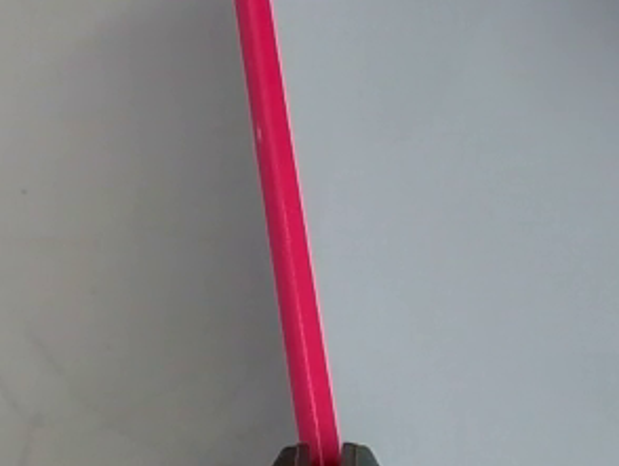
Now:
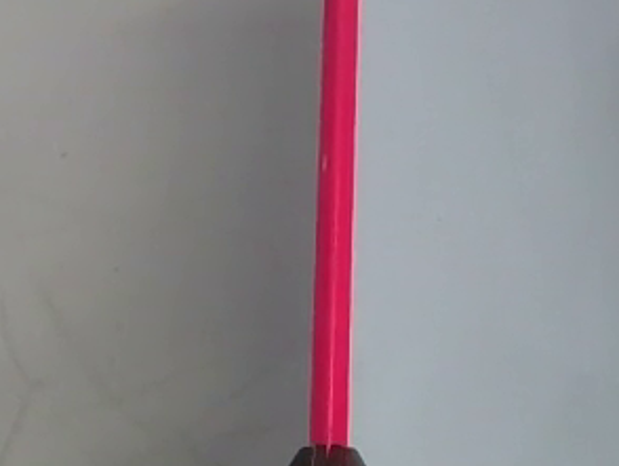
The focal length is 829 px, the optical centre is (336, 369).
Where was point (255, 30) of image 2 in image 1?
[190, 33]
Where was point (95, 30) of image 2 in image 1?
[34, 63]
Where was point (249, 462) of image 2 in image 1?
[257, 461]
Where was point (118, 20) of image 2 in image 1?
[55, 48]
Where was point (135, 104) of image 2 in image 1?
[85, 128]
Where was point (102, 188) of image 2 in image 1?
[67, 217]
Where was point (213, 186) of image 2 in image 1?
[175, 195]
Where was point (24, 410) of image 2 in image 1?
[28, 448]
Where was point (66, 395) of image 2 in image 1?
[66, 426]
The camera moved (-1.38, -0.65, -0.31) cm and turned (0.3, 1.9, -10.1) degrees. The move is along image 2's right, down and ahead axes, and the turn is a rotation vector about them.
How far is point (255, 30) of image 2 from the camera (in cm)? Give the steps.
In image 1: (190, 33)
Lens distortion: small
Without the rotation = (190, 33) rotated by (-0.3, -1.9, 10.1) degrees = (223, 13)
Shift in x = 223 - 255 = -32 px
Pixels from centre = 223 - 336 = -113 px
Depth = (focal length × move right - pixels from centre × move ahead) / shift = (829 × (-1.38) - (-113) × (-0.31)) / (-32) = (-1144.02 - 35.03) / (-32) = -1179.05 / (-32) = 36.8 cm
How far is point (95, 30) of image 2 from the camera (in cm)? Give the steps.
In image 1: (34, 63)
Lens distortion: small
Without the rotation = (34, 63) rotated by (-0.3, -1.9, 10.1) degrees = (62, 13)
Shift in x = 62 - 95 = -33 px
Pixels from centre = 62 - 336 = -274 px
Depth = (focal length × move right - pixels from centre × move ahead) / shift = (829 × (-1.38) - (-274) × (-0.31)) / (-33) = (-1144.02 - 84.94) / (-33) = -1228.96 / (-33) = 37.2 cm
